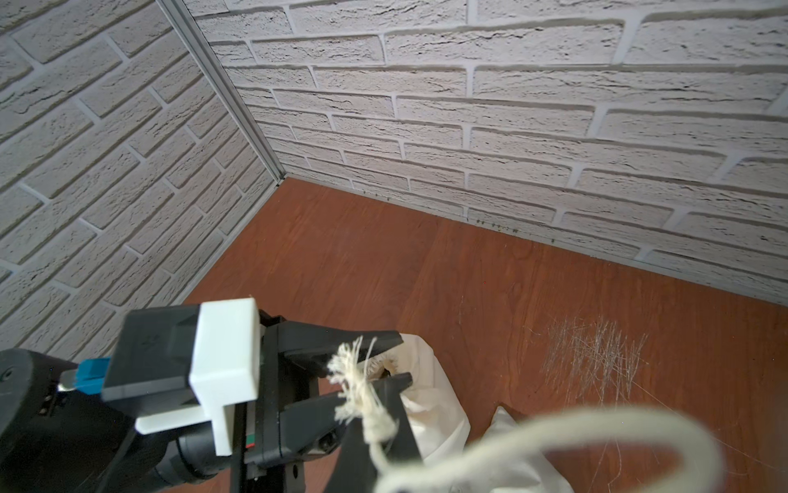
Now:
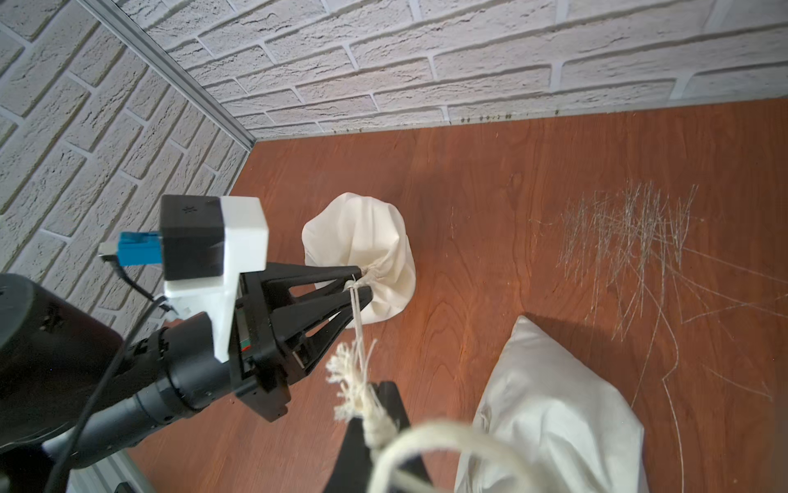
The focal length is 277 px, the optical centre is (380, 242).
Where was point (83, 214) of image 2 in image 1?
[120, 211]
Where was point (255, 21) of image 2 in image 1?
[330, 100]
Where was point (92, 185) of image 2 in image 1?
[136, 186]
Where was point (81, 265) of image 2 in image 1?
[102, 257]
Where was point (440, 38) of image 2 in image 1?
[478, 165]
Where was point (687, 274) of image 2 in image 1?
[633, 403]
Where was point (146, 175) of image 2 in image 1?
[184, 185]
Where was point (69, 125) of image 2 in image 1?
[134, 131]
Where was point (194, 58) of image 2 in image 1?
[260, 100]
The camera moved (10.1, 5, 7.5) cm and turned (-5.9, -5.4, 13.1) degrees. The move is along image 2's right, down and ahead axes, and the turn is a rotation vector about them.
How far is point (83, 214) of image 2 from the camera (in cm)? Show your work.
Match in image 1: (120, 211)
Lens distortion: small
With the camera's turn undone = (120, 211) rotated by (5.9, 5.4, -13.1) degrees = (161, 239)
Parallax in x = 161 − 83 = 78 px
Pixels from centre = 161 − 380 = -219 px
Depth = (focal length × move right − pixels from centre × move ahead) / parallax = (277 × 10.1 − (-219) × 7.5) / 78 = (2797.7 − (-1642.5)) / 78 = 4440.2 / 78 = 56.9 cm
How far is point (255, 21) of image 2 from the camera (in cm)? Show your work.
Match in image 1: (330, 100)
Lens distortion: small, but non-square pixels can throw off triangulation
Estimated depth ≈ 48.2 cm
